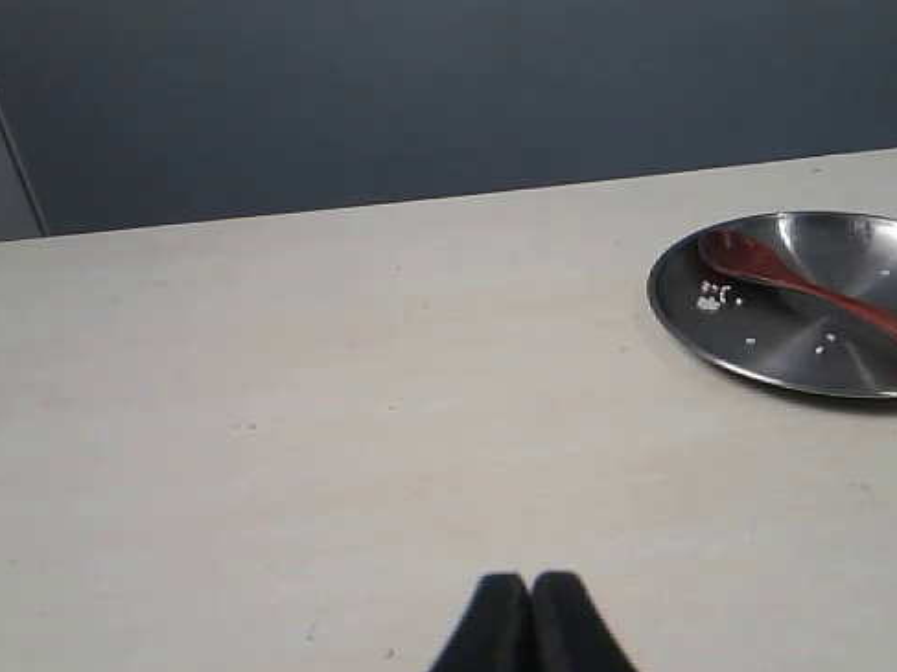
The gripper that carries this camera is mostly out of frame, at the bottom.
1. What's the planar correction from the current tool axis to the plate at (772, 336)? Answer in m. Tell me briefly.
You'd move 0.131 metres to the right and 0.062 metres down.
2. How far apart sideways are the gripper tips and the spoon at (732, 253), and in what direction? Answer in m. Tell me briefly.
Roughly 0.123 metres to the right for the spoon at (732, 253).
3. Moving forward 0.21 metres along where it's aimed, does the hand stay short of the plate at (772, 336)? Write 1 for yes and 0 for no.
1
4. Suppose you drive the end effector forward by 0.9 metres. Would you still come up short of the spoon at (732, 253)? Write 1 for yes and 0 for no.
0
